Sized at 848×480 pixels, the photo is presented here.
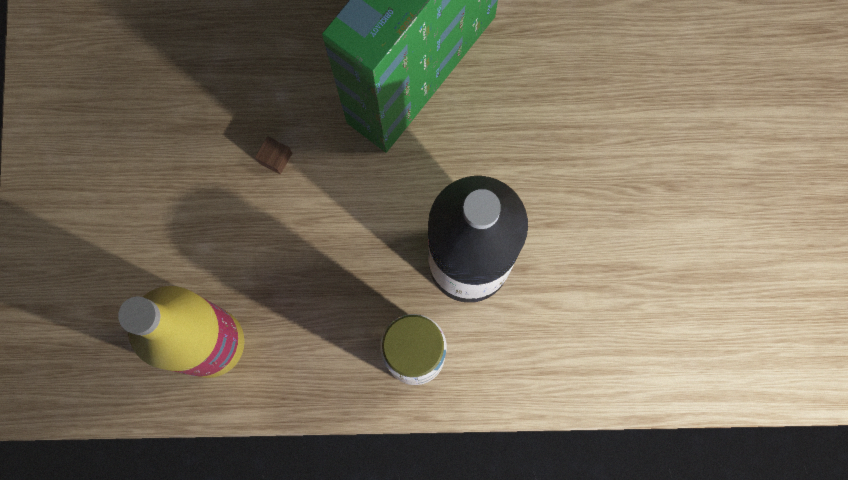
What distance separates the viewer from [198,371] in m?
1.099

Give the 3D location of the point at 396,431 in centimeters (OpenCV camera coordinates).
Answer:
(-2.9, 20.2, 119.3)

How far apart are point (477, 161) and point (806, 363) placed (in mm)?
412

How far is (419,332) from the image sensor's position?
1.061 m

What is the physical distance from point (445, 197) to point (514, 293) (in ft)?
0.871

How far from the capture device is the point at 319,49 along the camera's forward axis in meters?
1.262

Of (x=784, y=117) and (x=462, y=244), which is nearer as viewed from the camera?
(x=462, y=244)

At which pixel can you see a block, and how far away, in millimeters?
[274,155], 1215 millimeters

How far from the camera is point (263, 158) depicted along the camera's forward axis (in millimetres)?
1214

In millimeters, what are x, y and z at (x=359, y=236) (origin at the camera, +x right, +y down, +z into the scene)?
(-70, -4, 1227)

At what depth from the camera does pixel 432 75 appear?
117.9cm

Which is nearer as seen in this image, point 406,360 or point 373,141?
point 406,360

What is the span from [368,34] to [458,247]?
0.645 feet

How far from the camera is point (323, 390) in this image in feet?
3.939

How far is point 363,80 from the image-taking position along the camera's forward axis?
3.309ft

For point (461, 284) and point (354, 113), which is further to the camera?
point (354, 113)

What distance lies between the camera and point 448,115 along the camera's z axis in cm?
124.9

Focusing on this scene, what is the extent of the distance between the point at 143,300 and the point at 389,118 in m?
0.339
